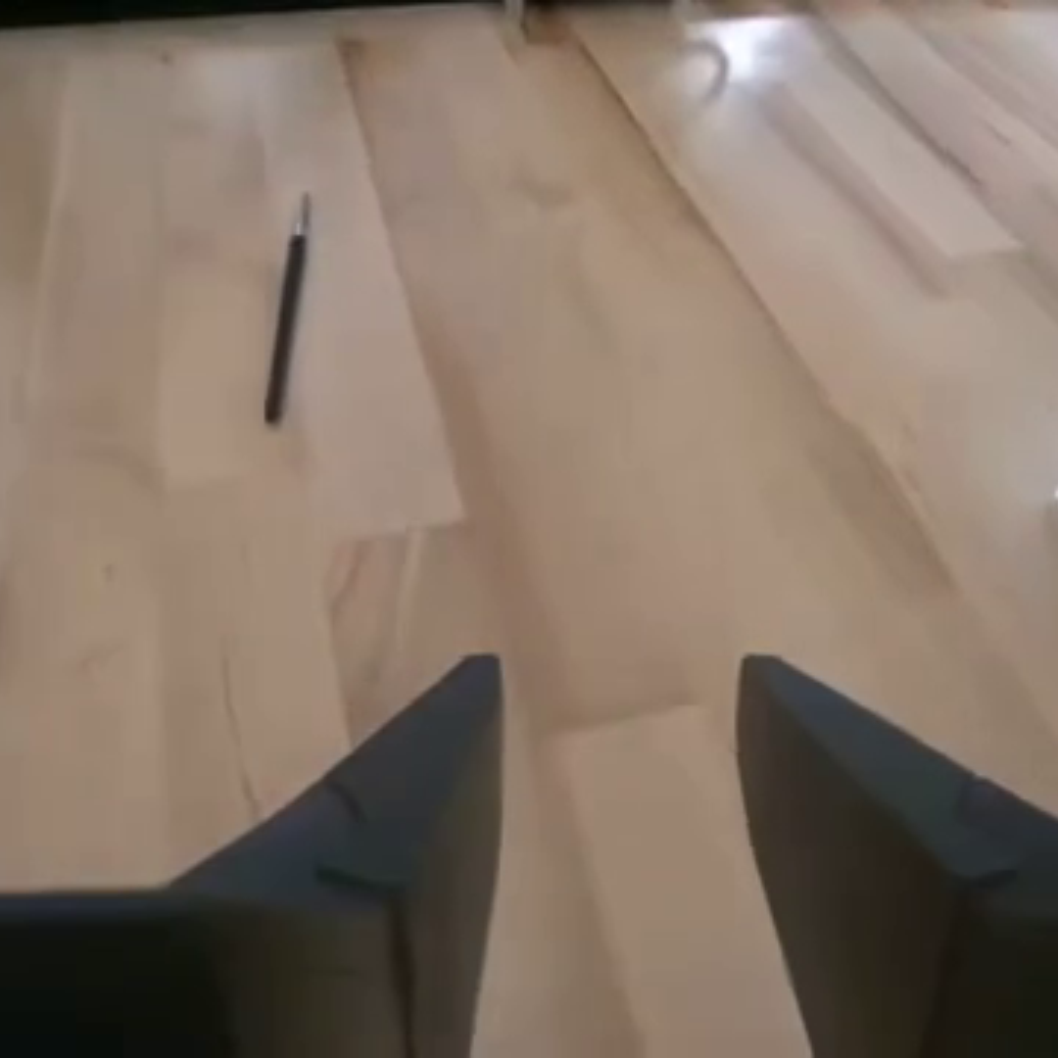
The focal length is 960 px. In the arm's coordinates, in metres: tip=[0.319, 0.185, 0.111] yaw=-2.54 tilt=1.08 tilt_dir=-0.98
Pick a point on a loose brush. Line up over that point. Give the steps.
Loose brush: at (283, 310)
Where the gripper would land: (578, 1016)
Error right in the picture: about -0.105 m
Error up in the picture: about 0.246 m
Picture right, in the arm's axes = (cos(yaw), sin(yaw)) = (cos(-2.54), sin(-2.54)) = (-0.824, -0.566)
Picture up, in the arm's axes = (-sin(yaw), cos(yaw)) = (0.566, -0.824)
Move = error right * picture right + error up * picture up = -0.105 * (-0.824, -0.566) + 0.246 * (0.566, -0.824) = (0.226, -0.143) m
Goal = tip + move = (0.319, 0.185) + (0.226, -0.143) = (0.545, 0.042) m
Length of the move = sqrt(0.226^2 + (-0.143)^2) = 0.267 m
Lined up to begin with (within 0.02 m)? 0.267 >= 0.02, so no
